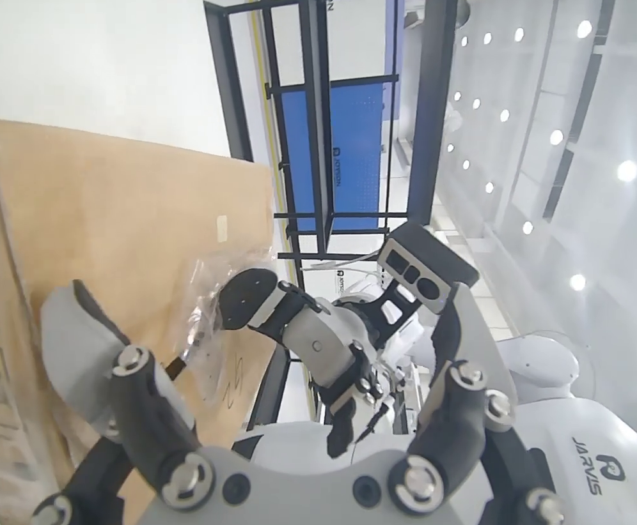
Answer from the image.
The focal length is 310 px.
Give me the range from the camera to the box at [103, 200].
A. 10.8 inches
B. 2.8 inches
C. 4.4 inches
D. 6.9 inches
C
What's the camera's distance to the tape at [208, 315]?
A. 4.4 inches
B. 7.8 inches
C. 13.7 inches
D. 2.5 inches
B
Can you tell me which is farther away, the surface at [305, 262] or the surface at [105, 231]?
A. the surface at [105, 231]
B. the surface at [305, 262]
B
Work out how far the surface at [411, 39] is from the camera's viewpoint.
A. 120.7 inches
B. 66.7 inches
A
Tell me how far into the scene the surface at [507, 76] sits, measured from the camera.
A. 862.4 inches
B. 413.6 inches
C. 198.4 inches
C
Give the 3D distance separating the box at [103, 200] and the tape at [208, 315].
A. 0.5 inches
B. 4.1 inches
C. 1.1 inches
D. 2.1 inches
B
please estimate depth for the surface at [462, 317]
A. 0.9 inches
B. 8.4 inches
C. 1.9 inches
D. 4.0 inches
D
